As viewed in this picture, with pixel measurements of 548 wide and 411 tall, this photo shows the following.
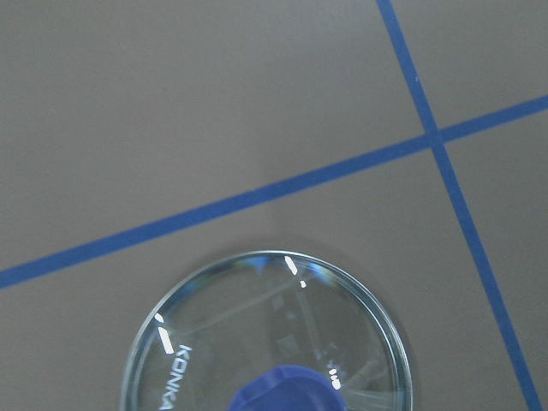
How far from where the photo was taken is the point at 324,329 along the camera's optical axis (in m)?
0.275

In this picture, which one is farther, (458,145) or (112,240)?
(458,145)

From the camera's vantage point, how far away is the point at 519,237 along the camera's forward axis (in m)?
0.303

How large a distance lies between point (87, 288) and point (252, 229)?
113 mm

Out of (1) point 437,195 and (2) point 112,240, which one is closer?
(2) point 112,240

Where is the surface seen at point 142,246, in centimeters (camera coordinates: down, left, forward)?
(2.6, 8.7, 26.4)

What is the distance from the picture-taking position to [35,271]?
0.253 meters

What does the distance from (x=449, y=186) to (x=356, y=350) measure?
140 millimetres

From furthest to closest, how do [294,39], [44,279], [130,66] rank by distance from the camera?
[294,39]
[130,66]
[44,279]

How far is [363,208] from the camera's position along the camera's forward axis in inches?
11.38

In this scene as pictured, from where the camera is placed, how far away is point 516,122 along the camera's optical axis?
1.036ft

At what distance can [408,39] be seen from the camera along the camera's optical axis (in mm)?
311

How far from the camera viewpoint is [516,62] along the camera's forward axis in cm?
32.3

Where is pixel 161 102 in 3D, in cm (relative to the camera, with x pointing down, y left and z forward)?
(-7.3, 7.9, 27.8)

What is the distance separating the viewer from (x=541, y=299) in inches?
11.79

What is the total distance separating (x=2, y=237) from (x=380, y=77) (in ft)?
0.937

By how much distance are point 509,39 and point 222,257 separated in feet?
0.956

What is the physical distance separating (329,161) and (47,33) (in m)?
0.215

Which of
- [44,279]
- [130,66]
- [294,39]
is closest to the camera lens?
[44,279]

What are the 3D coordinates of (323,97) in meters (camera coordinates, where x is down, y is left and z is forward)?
(-0.082, -0.037, 0.295)

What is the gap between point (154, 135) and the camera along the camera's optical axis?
0.274 metres

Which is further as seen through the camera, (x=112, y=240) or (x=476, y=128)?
(x=476, y=128)

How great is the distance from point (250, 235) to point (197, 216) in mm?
39
